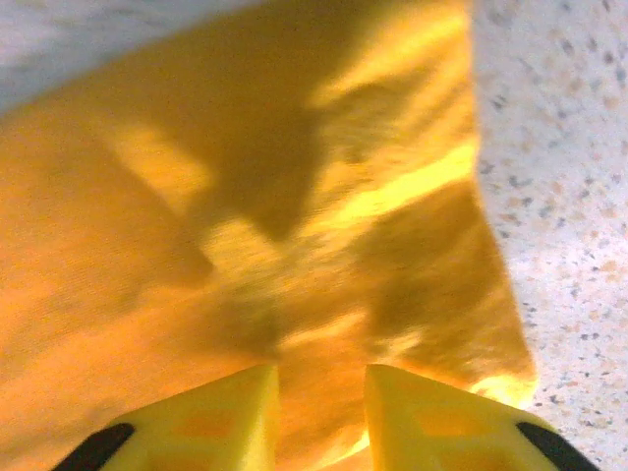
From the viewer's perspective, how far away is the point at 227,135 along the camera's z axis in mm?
83

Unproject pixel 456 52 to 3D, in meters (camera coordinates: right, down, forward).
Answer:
(0.030, -0.038, 0.080)

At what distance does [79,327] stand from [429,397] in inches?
3.35

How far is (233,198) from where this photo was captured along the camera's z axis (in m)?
0.088

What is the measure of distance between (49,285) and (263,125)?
0.211 ft

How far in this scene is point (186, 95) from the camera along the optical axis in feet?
0.262

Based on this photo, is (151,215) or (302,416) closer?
(151,215)

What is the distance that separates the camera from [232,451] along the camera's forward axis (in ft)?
0.184

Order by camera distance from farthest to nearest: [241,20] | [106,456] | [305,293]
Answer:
1. [305,293]
2. [241,20]
3. [106,456]

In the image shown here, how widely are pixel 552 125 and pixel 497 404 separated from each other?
62 millimetres

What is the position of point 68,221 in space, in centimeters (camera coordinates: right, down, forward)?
(-5.5, -0.3, 8.6)

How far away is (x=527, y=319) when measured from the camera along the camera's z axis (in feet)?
0.346

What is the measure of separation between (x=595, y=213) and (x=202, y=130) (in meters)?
0.097

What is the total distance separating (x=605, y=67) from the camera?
0.083 metres

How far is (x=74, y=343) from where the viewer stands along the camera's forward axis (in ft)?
0.322

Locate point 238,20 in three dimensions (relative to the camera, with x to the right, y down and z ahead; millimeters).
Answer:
(-15, -42, 76)

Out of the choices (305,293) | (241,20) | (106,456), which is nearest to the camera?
(106,456)

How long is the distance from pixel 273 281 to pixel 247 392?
28mm

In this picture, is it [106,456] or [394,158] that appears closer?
[106,456]

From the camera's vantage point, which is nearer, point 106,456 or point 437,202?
point 106,456

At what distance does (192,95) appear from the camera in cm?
8.0

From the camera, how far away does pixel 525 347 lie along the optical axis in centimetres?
10.9
